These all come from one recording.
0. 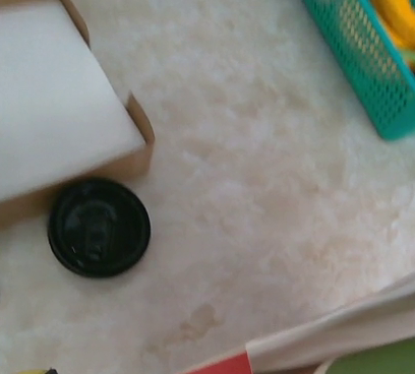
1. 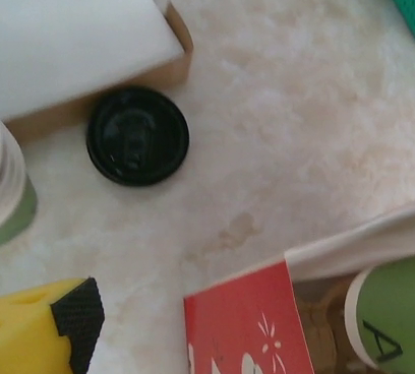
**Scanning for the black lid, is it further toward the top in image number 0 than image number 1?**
no

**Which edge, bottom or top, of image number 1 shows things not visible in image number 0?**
bottom

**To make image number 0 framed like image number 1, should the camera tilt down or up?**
down

